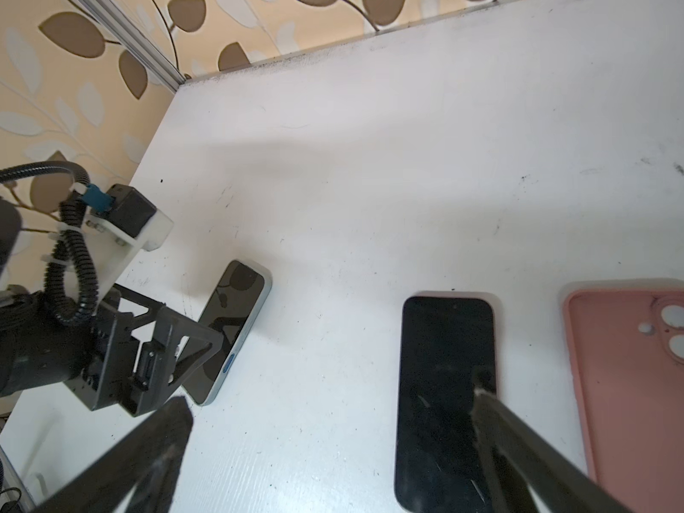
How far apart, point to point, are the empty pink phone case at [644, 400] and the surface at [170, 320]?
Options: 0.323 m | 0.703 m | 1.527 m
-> 0.323 m
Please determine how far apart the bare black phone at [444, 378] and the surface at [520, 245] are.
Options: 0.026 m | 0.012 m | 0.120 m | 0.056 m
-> 0.120 m
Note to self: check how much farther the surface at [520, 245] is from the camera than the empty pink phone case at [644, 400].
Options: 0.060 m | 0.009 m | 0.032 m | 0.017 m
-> 0.060 m
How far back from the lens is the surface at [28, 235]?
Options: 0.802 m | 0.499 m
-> 0.499 m
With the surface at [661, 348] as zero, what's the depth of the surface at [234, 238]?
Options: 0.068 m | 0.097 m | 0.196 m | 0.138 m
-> 0.196 m
